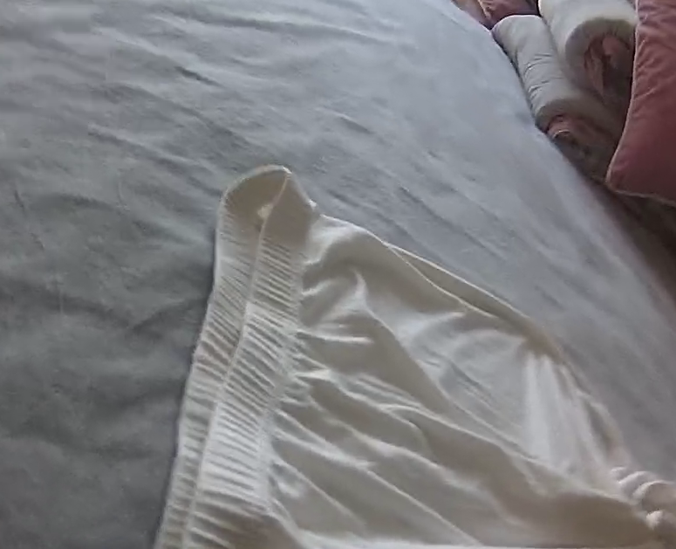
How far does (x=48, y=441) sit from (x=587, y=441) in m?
0.336

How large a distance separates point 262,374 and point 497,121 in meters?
0.710

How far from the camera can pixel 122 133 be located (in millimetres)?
326

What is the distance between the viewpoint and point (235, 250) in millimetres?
296

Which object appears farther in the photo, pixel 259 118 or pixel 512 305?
pixel 512 305

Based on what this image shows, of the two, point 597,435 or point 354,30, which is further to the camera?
point 354,30

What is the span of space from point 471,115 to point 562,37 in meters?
0.435

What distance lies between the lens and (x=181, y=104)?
0.381 metres

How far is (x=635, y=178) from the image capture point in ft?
3.030

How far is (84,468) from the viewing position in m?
0.187

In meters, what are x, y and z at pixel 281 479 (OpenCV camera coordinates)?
(-0.018, 0.069, 0.213)

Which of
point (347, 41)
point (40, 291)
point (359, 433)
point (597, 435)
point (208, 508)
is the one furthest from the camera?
point (347, 41)

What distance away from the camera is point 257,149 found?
0.395 meters

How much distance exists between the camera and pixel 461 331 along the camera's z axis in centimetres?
40.3

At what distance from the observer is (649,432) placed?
0.526 meters

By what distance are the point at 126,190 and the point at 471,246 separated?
0.962 feet

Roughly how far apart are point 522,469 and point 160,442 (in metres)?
0.190

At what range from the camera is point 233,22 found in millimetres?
535

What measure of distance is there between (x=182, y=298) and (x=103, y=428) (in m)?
0.079

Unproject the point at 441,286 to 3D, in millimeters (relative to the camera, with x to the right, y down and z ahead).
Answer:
(67, 6, 418)

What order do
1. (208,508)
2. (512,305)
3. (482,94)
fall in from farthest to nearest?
(482,94) → (512,305) → (208,508)

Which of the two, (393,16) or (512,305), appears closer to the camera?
(512,305)

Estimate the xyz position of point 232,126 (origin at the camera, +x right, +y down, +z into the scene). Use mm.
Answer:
(-62, -93, 396)
